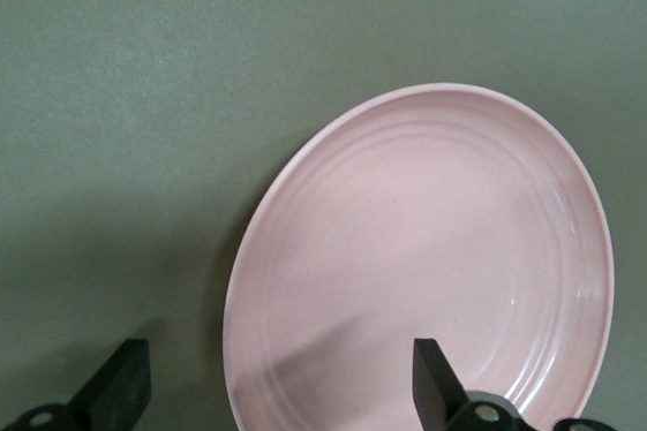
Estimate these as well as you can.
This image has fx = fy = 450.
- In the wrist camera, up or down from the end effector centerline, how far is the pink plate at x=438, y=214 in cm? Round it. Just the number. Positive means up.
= 4
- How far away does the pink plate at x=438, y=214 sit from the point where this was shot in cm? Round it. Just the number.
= 22
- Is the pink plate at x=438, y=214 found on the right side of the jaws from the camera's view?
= yes
